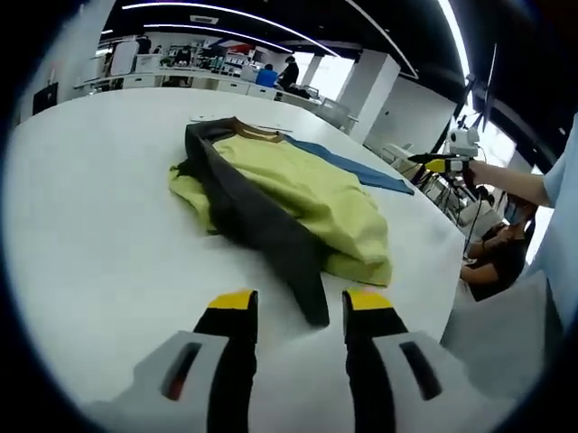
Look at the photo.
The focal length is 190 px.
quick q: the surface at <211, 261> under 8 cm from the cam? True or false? False
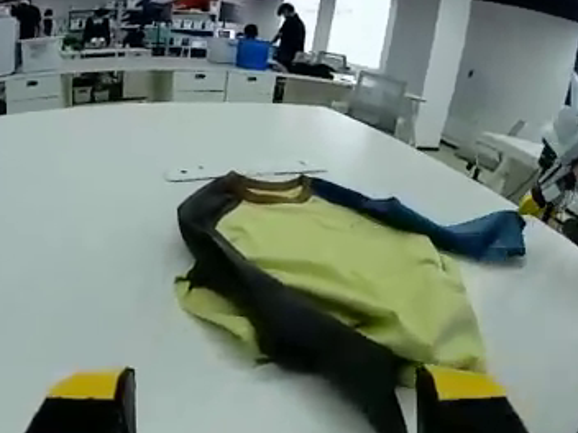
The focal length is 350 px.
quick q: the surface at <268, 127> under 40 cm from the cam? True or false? False
